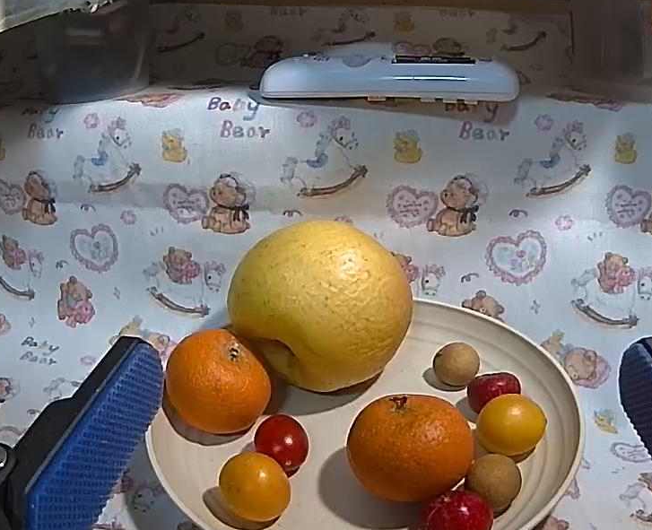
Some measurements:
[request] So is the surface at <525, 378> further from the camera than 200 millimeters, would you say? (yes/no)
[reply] yes
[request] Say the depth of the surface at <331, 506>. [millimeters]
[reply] 215 millimeters
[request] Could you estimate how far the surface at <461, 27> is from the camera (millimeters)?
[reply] 377 millimeters
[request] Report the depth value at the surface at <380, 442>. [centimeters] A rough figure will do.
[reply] 20 centimeters
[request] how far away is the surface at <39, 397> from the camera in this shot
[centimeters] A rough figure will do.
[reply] 28 centimeters
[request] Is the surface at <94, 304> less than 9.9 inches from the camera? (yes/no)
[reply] no
